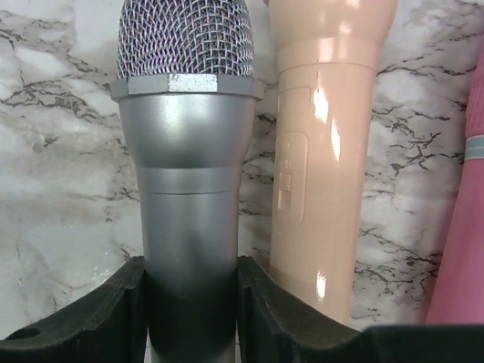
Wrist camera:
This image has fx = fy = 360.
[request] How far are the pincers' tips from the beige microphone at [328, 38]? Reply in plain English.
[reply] 0.097 meters away.
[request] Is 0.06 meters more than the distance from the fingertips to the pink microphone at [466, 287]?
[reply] no
